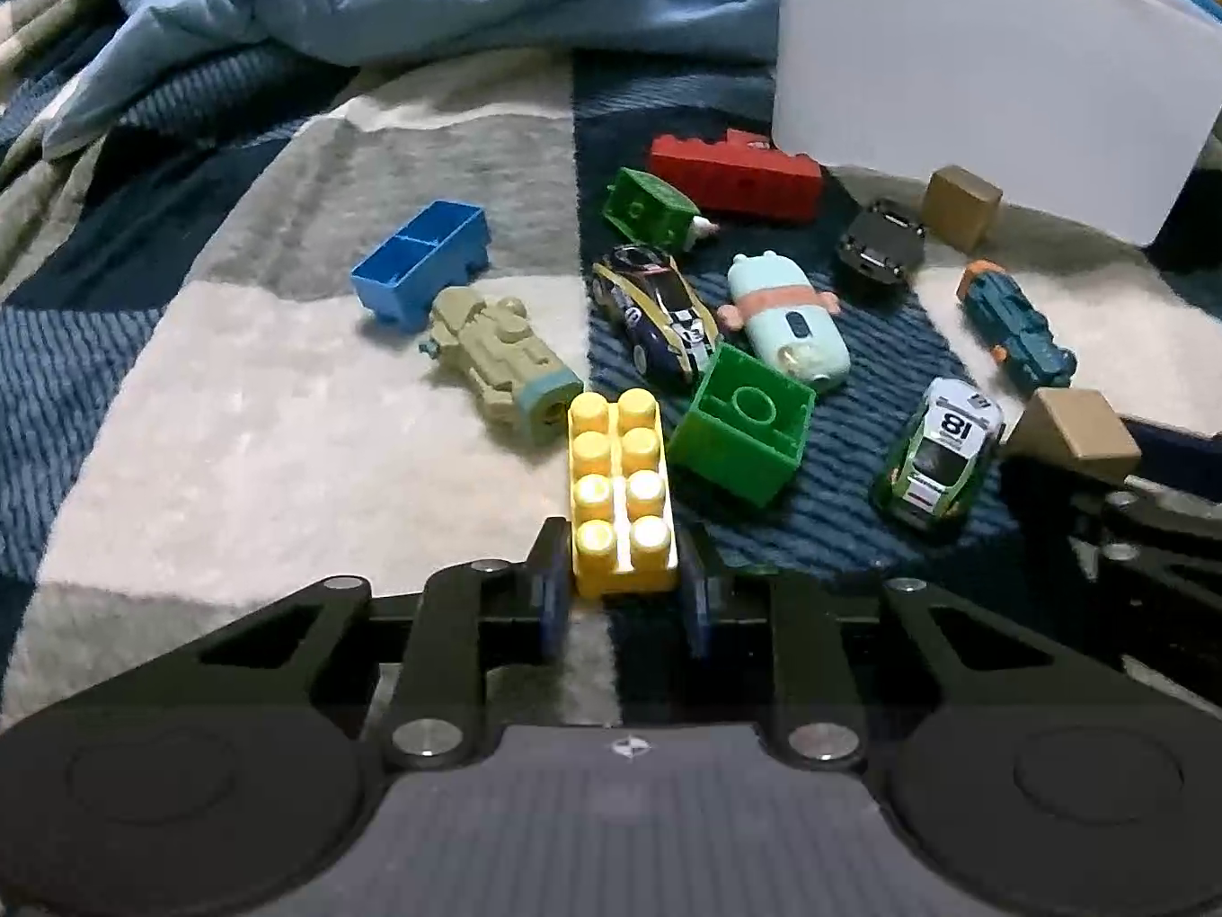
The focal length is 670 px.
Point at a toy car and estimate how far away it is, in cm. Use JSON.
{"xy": [641, 289], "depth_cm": 21.3}
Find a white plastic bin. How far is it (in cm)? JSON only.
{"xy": [940, 34], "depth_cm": 25.0}
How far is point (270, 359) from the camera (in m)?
0.205
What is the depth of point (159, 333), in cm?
20.7
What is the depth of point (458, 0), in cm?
31.4
